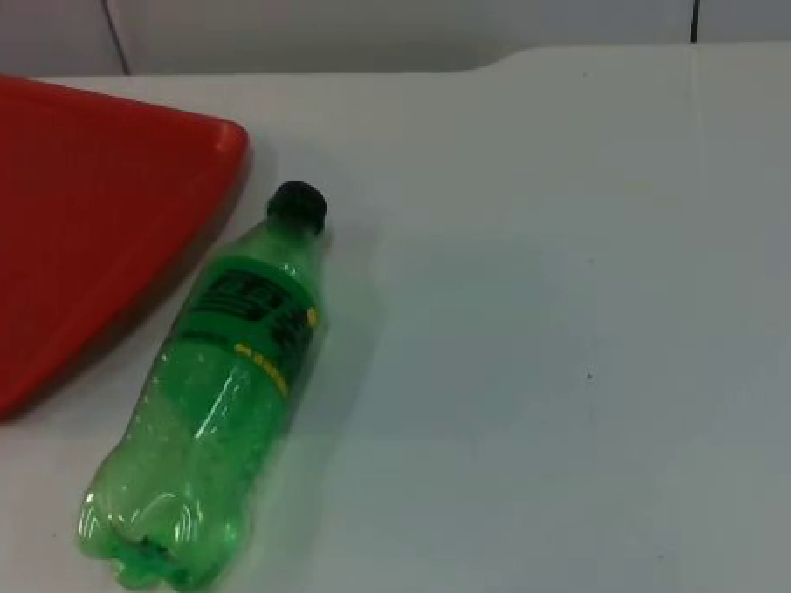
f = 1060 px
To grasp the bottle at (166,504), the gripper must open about six centimetres.
